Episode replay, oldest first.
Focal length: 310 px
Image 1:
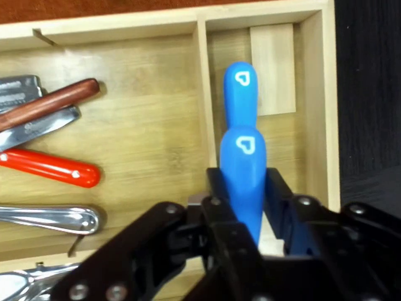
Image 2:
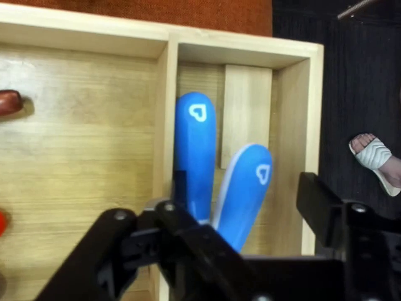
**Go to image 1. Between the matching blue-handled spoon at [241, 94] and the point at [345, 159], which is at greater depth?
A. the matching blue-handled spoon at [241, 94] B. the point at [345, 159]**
B

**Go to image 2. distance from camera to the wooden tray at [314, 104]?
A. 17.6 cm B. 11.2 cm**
A

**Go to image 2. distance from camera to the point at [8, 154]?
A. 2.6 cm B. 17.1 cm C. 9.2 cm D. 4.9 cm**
B

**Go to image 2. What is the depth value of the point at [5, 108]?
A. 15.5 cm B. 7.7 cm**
A

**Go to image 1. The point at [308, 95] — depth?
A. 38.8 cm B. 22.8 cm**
B

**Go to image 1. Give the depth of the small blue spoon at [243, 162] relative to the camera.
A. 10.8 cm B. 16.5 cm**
B

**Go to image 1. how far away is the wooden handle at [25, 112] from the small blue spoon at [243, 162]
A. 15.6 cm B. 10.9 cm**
A

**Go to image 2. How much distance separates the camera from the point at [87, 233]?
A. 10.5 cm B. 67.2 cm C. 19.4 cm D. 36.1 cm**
A

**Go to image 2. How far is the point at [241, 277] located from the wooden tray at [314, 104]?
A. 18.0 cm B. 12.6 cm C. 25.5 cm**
B

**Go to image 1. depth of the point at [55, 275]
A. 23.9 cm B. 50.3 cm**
A

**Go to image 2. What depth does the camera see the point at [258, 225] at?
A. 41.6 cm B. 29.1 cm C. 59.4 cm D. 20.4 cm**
D

